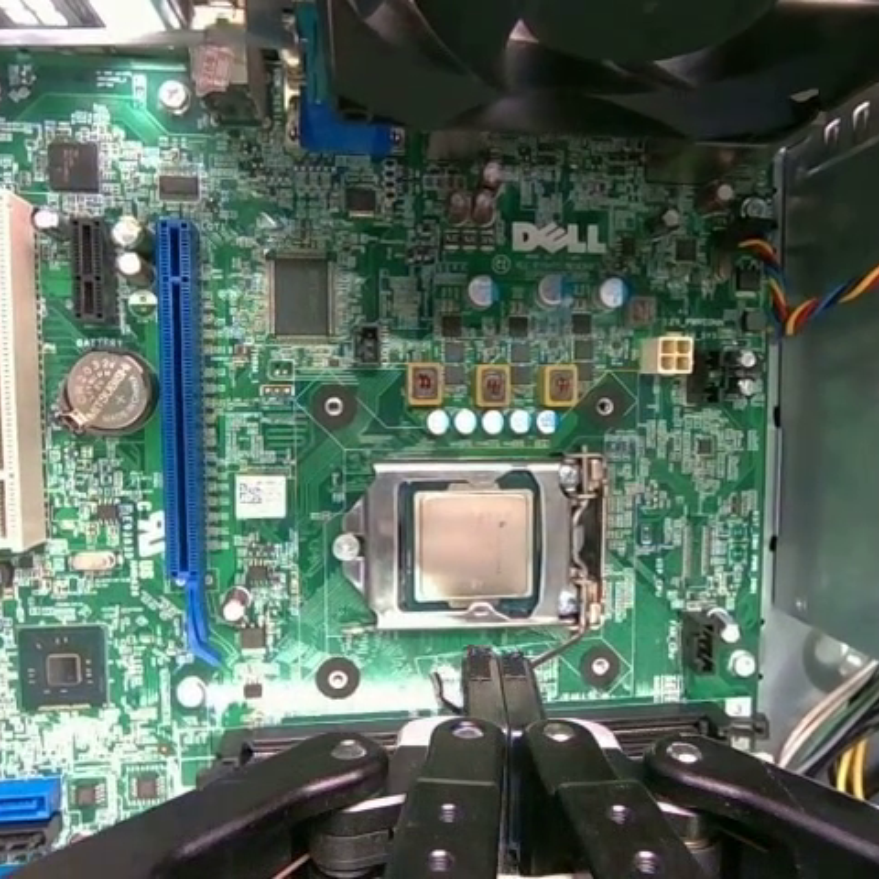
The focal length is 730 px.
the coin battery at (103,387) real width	2.3 cm.
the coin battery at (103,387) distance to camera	18.2 cm.
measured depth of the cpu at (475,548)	19.8 cm.
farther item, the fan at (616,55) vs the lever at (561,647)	The lever.
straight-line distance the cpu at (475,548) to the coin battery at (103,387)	10.4 cm.
